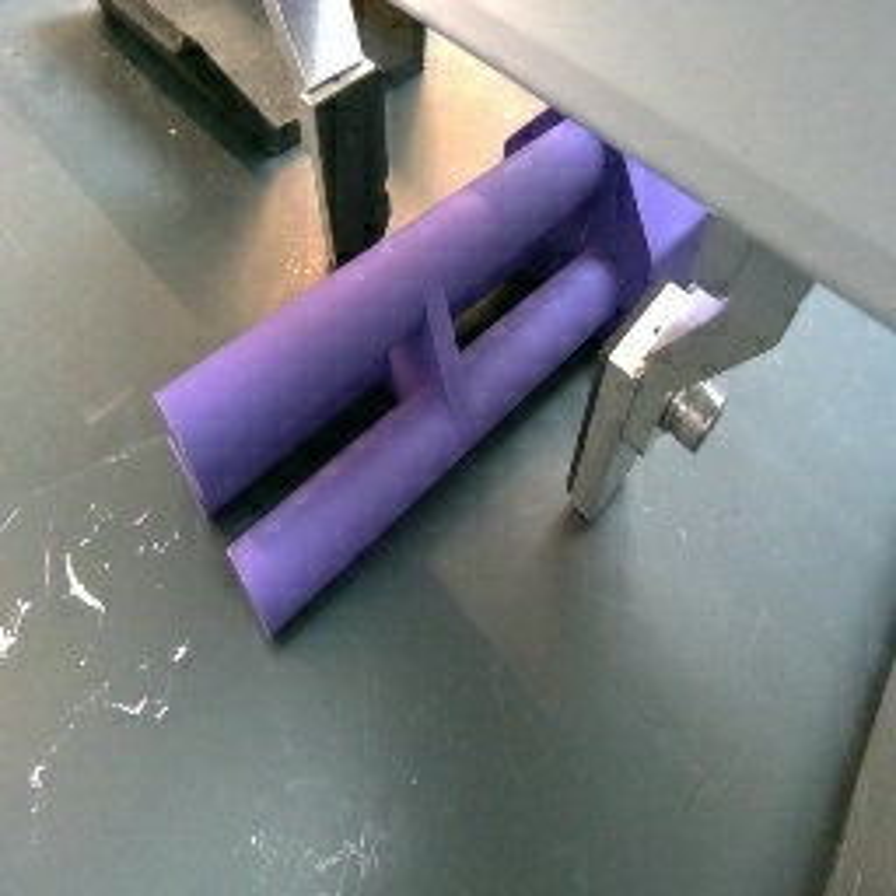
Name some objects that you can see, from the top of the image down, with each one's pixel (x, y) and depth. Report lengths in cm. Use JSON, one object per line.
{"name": "black metal base plate", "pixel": [229, 50], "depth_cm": 21.0}
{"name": "purple plastic double tube", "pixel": [393, 306], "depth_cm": 10.6}

